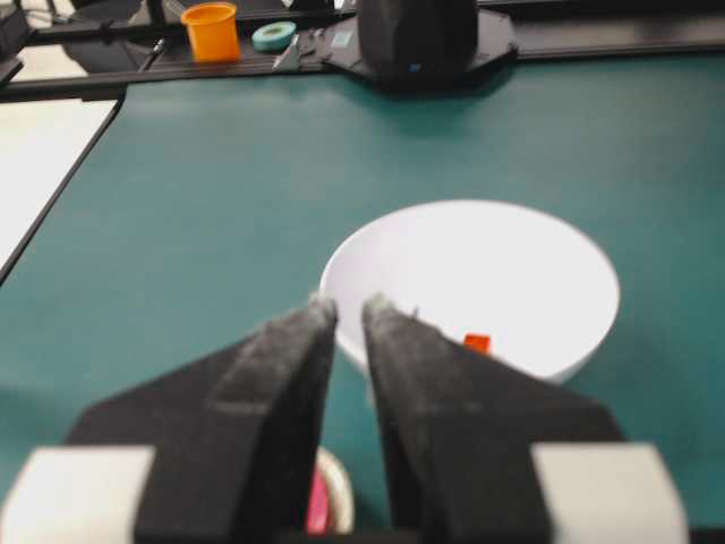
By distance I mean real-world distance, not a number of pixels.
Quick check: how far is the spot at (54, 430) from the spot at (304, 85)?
About 46.3 cm.
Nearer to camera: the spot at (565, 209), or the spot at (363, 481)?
The spot at (363, 481).
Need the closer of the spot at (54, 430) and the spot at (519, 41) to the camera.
The spot at (54, 430).
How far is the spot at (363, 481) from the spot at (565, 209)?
About 27.9 cm.
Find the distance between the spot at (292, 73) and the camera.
About 77.7 cm.
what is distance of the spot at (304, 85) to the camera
About 75.6 cm.
